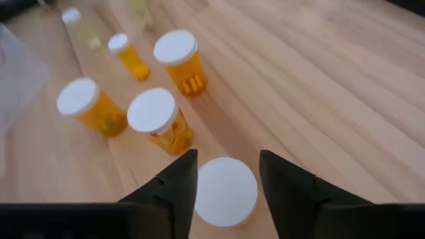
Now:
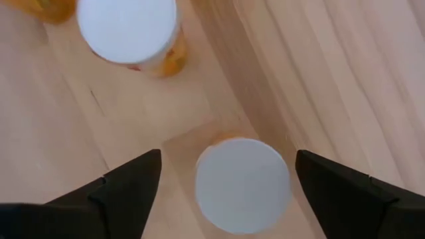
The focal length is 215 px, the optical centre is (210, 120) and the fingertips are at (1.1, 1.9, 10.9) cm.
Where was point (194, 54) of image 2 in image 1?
[198, 137]
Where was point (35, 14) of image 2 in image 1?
[103, 135]
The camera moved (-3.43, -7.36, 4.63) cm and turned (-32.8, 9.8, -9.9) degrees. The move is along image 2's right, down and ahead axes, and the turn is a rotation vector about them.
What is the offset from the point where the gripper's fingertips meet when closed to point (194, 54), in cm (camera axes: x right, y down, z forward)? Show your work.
In image 1: (198, 137)
Lens distortion: small
Without the rotation = (198, 137) rotated by (32.8, -9.8, 9.9) degrees = (164, -3)
Parallax in y = -3 − 54 = -57 px
Pixels from centre = -3 − 120 = -123 px
Depth = (focal length × move down − pixels from centre × move ahead) / parallax = (215 × (-7.36) − (-123) × 4.63) / (-57) = (-1582.4 − (-569.49)) / (-57) = -1012.91 / (-57) = 17.8 cm
Right of the camera = (x − centre x) × depth / focal length = (194 − 210) × 17.8 / 215 = -1.3 cm
Down from the camera = (y − centre y) × depth / focal length = (54 − 120) × 17.8 / 215 = -5.5 cm
Offset = (right, down, depth) − fingertips = (-1.3, -5.5, 17.8) − (1.1, 1.9, 10.9) = (-2.4, -7.4, 6.9) cm
Between the fingers? no
